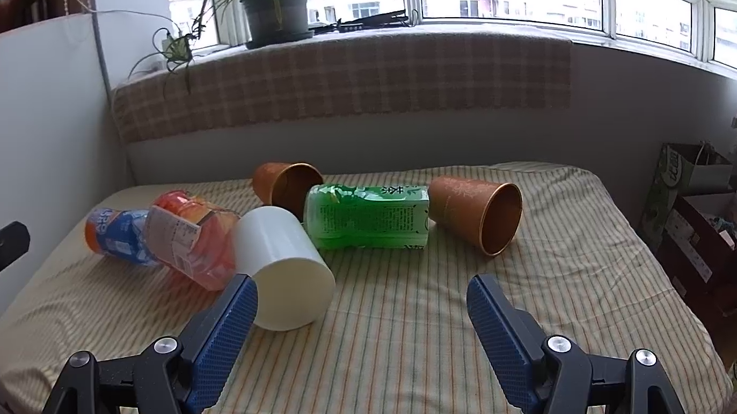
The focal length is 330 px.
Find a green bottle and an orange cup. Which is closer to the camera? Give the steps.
Green bottle: pixel (340, 216), depth ≈ 30.1 cm
Orange cup: pixel (483, 212), depth ≈ 27.0 cm
Compare the depths: 27.0 < 30.1
Answer: orange cup
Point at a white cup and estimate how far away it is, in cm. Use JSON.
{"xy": [275, 250], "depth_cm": 22.9}
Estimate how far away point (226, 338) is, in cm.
8.3
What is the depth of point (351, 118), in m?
0.55
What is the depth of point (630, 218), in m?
0.60
